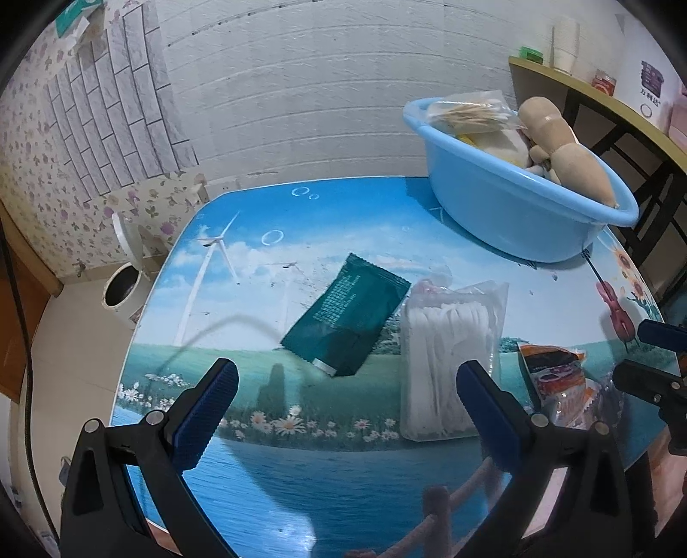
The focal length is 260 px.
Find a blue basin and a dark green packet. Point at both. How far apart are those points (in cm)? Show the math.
Blue basin: pixel (507, 201), depth ≈ 15.4 cm
Dark green packet: pixel (348, 317), depth ≈ 17.1 cm
Difference in the image plane ≈ 13.8 cm
Depth difference = 17.1 - 15.4 = 1.7 cm
Total distance = sqrt(difference in the image plane^2 + depth difference^2) = sqrt(13.8^2 + 1.7^2) = 13.9 cm
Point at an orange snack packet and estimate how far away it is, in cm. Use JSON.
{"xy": [558, 378], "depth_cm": 11.2}
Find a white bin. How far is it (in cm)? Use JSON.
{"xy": [122, 287], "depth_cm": 80.1}
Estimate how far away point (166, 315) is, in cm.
19.1
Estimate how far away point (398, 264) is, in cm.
20.8
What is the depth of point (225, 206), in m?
0.29
